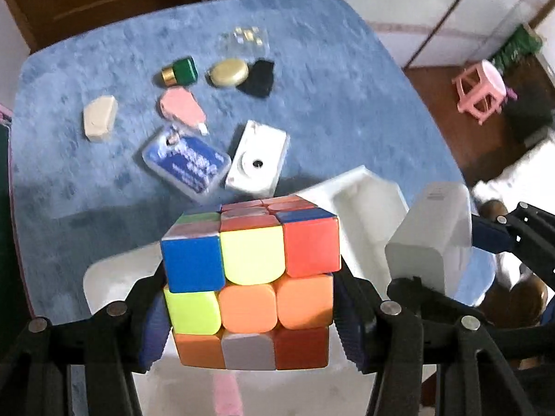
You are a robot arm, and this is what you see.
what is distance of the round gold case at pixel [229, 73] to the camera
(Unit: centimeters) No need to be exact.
37 centimeters

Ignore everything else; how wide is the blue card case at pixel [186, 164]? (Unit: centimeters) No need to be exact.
6 centimeters

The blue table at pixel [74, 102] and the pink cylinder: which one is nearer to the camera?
The pink cylinder

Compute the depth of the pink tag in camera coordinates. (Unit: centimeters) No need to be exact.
35 centimeters

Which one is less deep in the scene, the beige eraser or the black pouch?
The beige eraser

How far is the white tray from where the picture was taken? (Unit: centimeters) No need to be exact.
32 centimeters

